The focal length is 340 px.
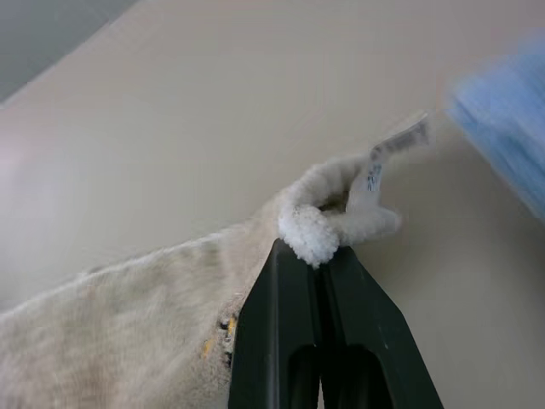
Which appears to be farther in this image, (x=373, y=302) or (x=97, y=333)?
(x=97, y=333)

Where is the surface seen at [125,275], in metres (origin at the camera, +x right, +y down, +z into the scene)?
(-0.078, 0.039, 0.185)

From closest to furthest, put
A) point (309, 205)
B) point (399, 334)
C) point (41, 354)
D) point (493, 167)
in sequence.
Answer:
point (399, 334)
point (309, 205)
point (493, 167)
point (41, 354)

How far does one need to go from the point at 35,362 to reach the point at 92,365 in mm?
47

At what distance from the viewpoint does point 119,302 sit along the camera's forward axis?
18.0cm

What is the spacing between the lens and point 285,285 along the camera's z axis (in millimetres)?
68

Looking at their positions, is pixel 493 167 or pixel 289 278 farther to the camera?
pixel 493 167

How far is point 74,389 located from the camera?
0.176 m

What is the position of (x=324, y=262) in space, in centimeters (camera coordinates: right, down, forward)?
(1.2, 1.3, 7.4)

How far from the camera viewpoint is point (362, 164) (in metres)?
0.106

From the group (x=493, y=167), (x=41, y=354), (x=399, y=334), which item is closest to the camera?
(x=399, y=334)

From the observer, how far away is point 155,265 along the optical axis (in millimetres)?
178

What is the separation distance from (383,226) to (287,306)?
0.049m

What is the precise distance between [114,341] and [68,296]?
0.162 ft

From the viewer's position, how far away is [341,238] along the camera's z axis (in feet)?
0.259

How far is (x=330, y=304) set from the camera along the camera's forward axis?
0.066 metres

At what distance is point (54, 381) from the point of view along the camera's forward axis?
0.599ft

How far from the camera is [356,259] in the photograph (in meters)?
0.074

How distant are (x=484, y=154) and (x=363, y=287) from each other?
105 mm

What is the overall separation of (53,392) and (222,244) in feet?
0.421

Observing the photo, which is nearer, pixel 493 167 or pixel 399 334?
pixel 399 334

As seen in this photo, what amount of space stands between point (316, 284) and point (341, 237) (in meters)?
0.013

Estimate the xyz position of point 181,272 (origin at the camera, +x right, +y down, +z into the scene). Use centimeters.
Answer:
(-4.2, 3.3, 16.6)
